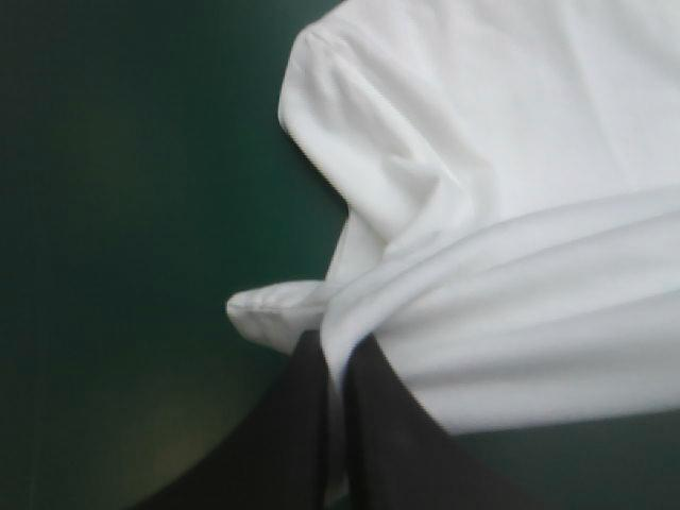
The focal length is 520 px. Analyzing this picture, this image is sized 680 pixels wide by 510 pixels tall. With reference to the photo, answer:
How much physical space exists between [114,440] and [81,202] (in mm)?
126

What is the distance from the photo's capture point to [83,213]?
0.29m

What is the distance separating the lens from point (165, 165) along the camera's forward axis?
0.951 ft

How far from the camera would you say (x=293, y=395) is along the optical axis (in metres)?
0.09

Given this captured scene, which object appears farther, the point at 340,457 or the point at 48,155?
the point at 48,155

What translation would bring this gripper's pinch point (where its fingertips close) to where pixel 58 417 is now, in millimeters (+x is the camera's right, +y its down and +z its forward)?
(-140, 62, 145)

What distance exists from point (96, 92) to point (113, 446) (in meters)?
0.20

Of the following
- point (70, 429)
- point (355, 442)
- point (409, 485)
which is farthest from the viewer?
point (70, 429)

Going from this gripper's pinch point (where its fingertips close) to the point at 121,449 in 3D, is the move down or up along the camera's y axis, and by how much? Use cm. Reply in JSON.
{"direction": "down", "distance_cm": 7.7}

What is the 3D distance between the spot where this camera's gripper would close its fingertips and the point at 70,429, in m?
0.21

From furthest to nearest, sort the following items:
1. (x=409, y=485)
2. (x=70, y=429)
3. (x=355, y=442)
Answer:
(x=70, y=429) > (x=355, y=442) > (x=409, y=485)

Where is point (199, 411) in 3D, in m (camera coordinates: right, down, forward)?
(-0.066, 0.089, 0.256)

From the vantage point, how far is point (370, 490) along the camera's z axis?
6.3cm

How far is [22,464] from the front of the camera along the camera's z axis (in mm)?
263

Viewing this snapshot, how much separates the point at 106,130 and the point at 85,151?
0.055 feet

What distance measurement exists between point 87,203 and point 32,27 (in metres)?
0.12

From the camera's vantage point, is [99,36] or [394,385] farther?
[99,36]

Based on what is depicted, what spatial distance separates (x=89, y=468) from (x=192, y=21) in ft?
0.81

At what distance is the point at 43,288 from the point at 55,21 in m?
0.16

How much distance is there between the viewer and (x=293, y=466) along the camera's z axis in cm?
6.7

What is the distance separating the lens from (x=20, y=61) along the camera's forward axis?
31.9 centimetres

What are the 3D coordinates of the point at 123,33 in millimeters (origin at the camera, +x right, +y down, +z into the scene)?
(-126, -116, 314)

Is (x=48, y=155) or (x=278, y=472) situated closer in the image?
(x=278, y=472)

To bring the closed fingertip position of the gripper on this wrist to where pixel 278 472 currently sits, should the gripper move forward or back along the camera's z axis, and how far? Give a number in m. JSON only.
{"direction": "back", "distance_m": 0.054}

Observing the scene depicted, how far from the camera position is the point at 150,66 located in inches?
12.12

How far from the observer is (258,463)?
0.07 metres

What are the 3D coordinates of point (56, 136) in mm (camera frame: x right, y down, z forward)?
(-159, -53, 303)
